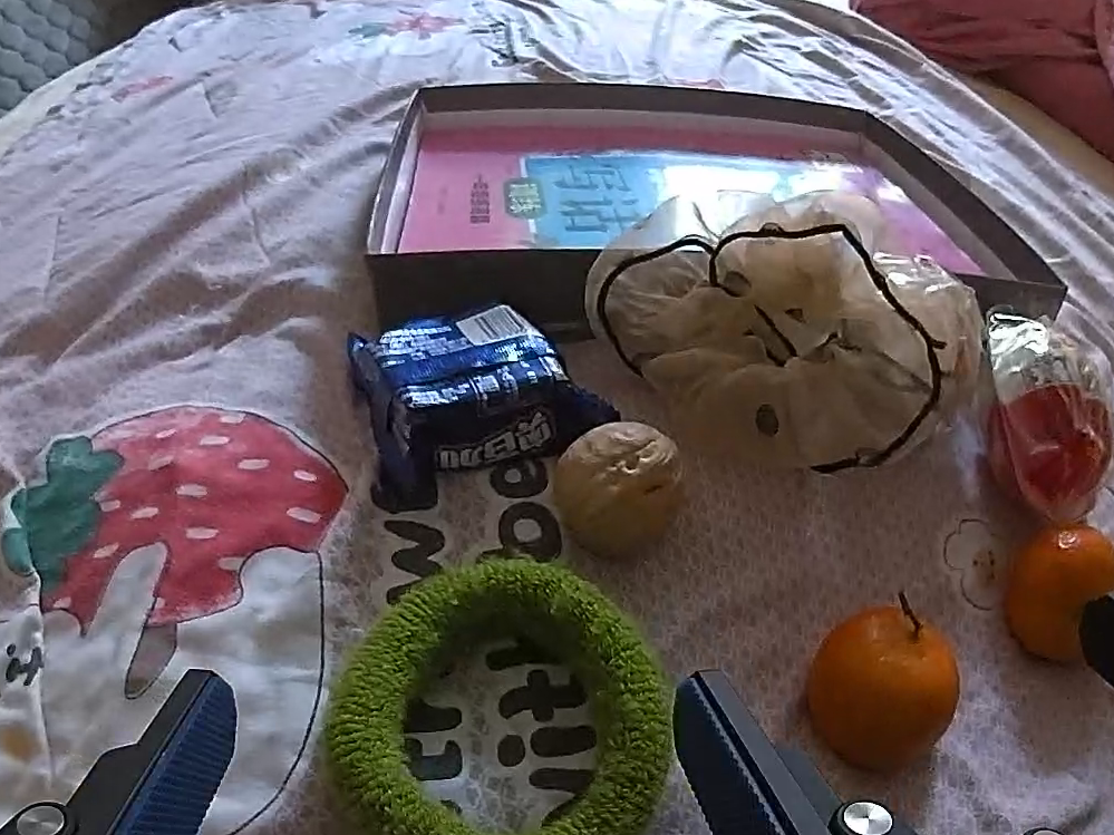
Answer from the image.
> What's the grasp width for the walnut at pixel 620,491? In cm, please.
3.3cm
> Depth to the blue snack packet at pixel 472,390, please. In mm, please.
182mm
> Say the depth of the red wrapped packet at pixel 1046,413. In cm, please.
14.9cm
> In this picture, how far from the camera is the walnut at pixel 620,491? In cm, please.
16.0cm
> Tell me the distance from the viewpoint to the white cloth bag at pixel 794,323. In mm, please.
179mm
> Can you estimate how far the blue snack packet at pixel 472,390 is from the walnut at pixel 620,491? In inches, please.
1.9in
